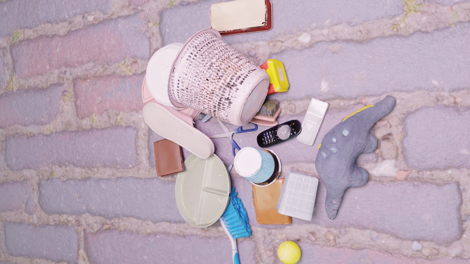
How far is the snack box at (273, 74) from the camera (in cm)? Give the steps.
Edge pixels: (269, 59), (279, 92)
Physical span ≈ 9.5 cm
Span in pixels = √((279 − 269)² + (92 − 59)²) = 34 px
Focal length ≈ 340 px
Distance from the camera = focal length × physical span ÷ span in pixels = 340 × 9.5 ÷ 34 = 95.0 cm
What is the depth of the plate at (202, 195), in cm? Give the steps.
Edge pixels: (194, 155), (194, 227)
Physical span ≈ 21.9 cm
Span in pixels = 227 − 155 = 72 px
Distance from the camera = focal length × physical span ÷ span in pixels = 340 × 21.9 ÷ 72 = 103.4 cm
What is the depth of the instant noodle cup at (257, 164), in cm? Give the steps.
Edge pixels: (234, 166), (281, 166)
Physical span ≈ 12.8 cm
Span in pixels = 281 − 234 = 47 px
Distance from the camera = focal length × physical span ÷ span in pixels = 340 × 12.8 ÷ 47 = 92.6 cm
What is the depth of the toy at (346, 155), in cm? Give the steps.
Edge pixels: (372, 104), (330, 219)
Physical span ≈ 31.0 cm
Span in pixels = √((372 − 330)² + (219 − 104)²) = 122 px
Distance from the camera = focal length × physical span ÷ span in pixels = 340 × 31.0 ÷ 122 = 86.4 cm
